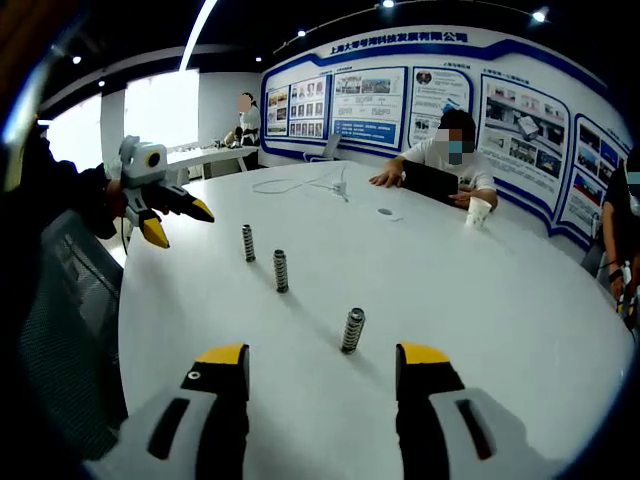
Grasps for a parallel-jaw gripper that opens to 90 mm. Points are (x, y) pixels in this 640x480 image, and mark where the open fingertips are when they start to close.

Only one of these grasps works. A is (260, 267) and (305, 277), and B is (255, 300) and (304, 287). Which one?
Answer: A

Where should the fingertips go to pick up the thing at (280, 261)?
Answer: [[272, 283], [289, 264]]

